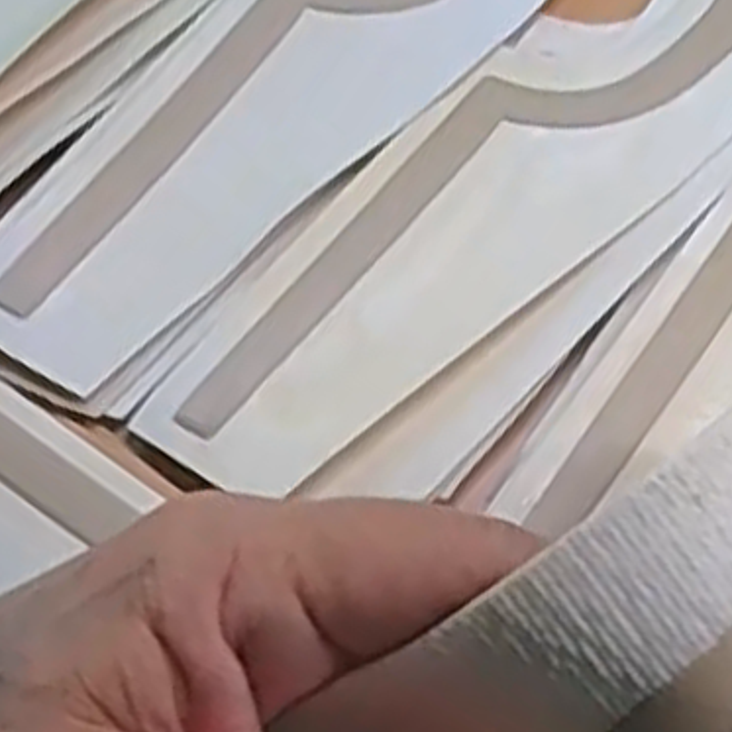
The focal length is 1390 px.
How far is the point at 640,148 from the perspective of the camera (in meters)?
0.433

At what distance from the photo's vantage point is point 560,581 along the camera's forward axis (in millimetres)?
163

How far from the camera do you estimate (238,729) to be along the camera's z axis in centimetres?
17.3

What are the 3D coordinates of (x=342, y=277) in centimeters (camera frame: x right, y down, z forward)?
(-0.7, -2.7, 41.6)

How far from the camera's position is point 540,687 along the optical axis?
0.167 m

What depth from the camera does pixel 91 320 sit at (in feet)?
1.342

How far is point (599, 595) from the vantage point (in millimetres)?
162

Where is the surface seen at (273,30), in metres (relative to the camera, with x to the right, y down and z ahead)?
(-0.029, -0.109, 0.452)

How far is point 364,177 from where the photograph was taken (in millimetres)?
428

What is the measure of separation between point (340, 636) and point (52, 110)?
307 mm

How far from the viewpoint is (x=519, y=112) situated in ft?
1.443

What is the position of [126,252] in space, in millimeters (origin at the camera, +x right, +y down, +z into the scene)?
(-70, -34, 420)

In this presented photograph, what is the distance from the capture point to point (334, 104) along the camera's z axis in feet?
1.437
